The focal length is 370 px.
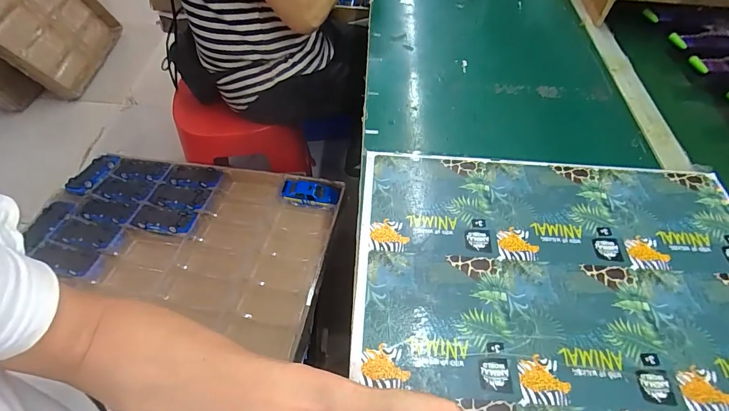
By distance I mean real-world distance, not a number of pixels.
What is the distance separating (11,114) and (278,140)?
1523mm

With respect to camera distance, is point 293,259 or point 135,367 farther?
point 293,259

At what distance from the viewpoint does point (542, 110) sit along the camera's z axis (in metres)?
0.545

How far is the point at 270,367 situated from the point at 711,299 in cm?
44.7

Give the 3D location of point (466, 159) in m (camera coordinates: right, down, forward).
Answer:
(0.133, -0.060, 0.485)

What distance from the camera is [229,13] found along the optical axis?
66.9cm

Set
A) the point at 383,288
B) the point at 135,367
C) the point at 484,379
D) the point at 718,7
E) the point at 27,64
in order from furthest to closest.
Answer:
the point at 27,64, the point at 718,7, the point at 383,288, the point at 484,379, the point at 135,367

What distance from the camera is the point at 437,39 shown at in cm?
63.9

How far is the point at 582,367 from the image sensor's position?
0.344 m

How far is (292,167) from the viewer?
964mm

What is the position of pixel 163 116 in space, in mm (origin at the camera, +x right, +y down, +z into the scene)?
(-897, -398, 1650)

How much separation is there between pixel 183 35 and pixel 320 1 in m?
0.329

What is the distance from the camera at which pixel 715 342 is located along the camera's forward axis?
1.181 feet

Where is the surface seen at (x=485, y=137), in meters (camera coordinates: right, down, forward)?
(0.165, -0.093, 0.506)

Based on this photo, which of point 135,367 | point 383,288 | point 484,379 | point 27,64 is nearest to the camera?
point 135,367

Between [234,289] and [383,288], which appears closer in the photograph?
[383,288]

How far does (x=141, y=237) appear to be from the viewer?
823 mm

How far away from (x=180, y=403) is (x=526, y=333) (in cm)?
31.1

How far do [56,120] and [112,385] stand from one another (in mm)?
1886

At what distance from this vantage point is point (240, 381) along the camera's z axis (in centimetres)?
28.0

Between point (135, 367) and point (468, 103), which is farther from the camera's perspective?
point (468, 103)

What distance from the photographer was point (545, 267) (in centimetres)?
40.0

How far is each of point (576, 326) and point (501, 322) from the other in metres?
0.074
